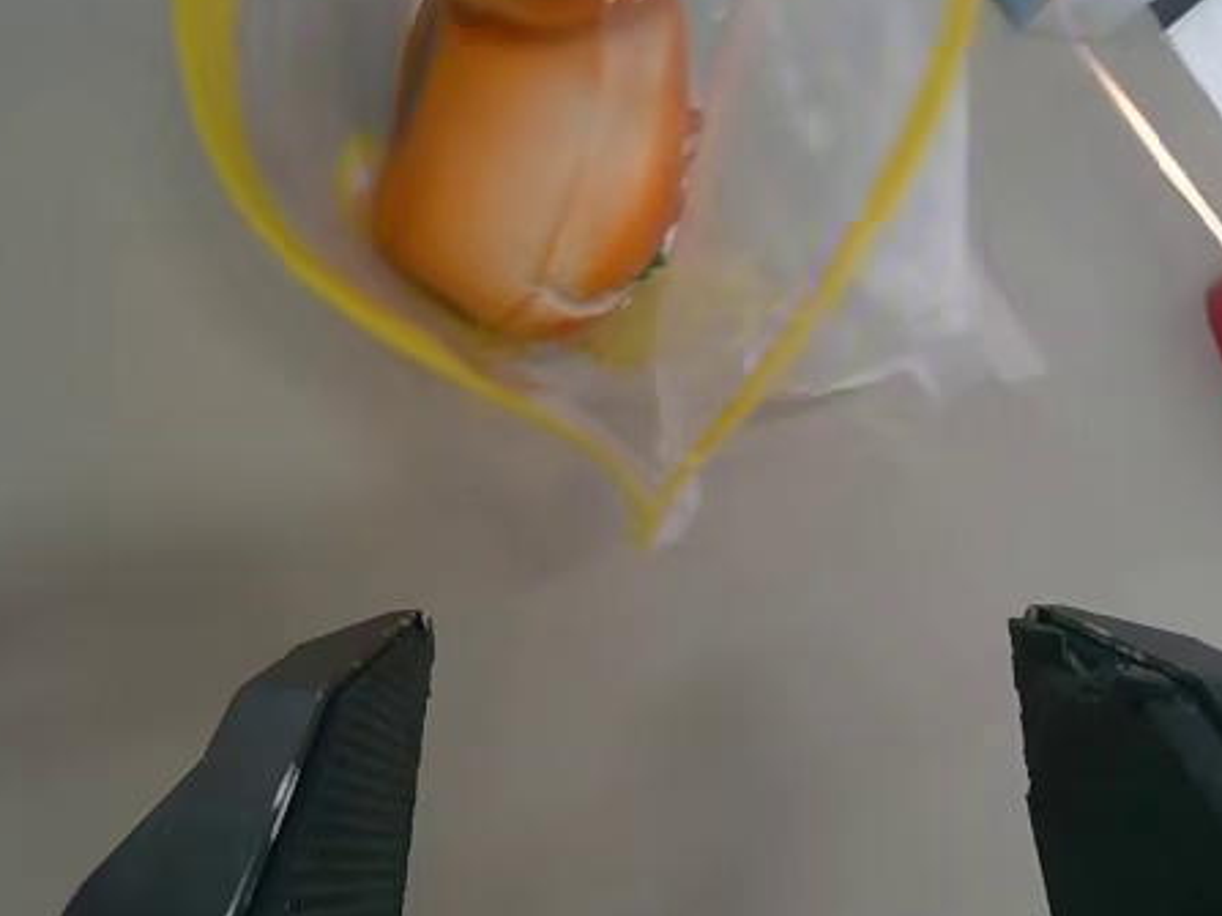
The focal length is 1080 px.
Estimate the orange snacks located at 534,159's real width, not how big it looks in the image. (in inches) Tell me briefly.
I'd estimate 1.7 in.
Give the depth of the orange snacks located at 534,159 relative to the camera. (in inches) Tell me briefly.
The camera is 5.6 in from the orange snacks located at 534,159.
